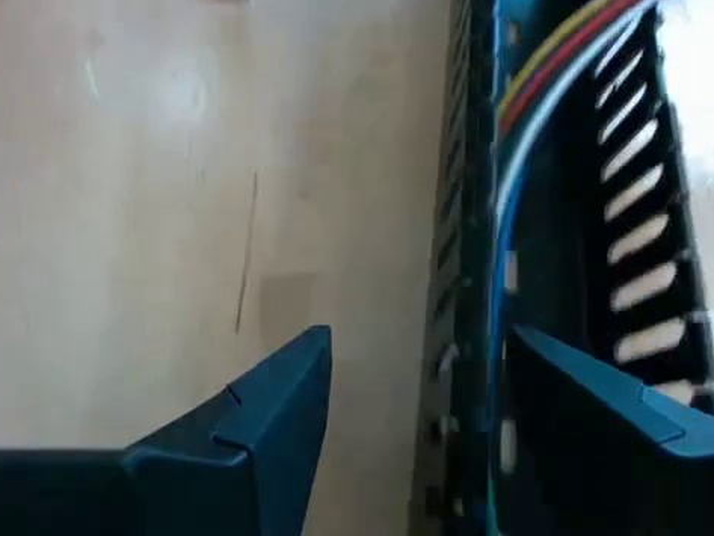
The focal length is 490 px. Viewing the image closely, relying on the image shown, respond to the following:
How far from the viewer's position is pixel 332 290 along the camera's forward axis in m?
0.14

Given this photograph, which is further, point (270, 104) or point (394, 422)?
point (270, 104)

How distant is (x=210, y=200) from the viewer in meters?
0.14

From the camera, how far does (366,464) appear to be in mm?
119

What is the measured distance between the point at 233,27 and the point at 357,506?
153mm

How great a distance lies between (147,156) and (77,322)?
5.1cm

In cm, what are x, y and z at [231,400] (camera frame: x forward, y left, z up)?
(7.1, 1.8, -1.9)

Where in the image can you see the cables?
[559,88]

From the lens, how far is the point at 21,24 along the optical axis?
162 millimetres

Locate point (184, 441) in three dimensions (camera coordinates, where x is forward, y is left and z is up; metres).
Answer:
(0.060, 0.020, -0.021)

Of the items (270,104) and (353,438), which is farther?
(270,104)

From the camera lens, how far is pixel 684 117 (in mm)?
171

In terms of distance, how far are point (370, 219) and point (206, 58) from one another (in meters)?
0.08

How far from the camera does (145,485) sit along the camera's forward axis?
37 millimetres

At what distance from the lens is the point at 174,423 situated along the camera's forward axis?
0.07 m

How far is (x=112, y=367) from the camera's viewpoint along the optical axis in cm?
12.3

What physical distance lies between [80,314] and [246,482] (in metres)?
0.09
